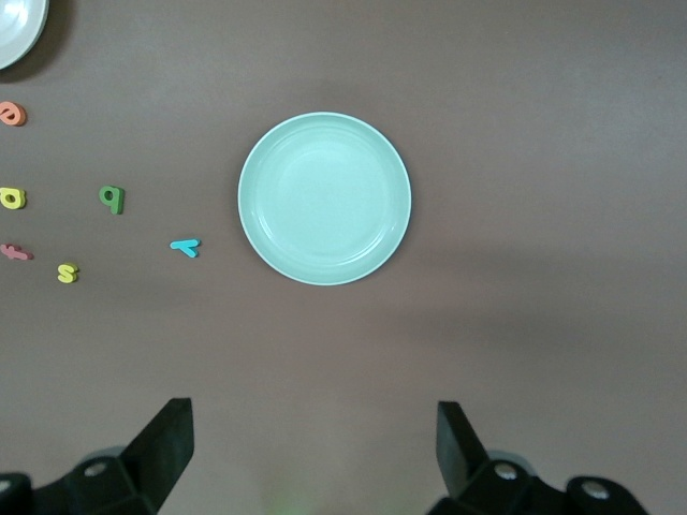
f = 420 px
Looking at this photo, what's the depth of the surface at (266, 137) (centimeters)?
Maybe 45.6 centimeters.
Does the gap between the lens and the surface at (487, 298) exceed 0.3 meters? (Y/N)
Y
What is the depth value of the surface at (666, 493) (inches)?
About 23.8 inches.
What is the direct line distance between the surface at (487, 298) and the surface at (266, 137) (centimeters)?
About 33.4 centimeters.
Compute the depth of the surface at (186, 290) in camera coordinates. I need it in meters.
Maybe 0.534 meters.
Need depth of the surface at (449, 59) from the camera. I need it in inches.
That's 18.1 inches.
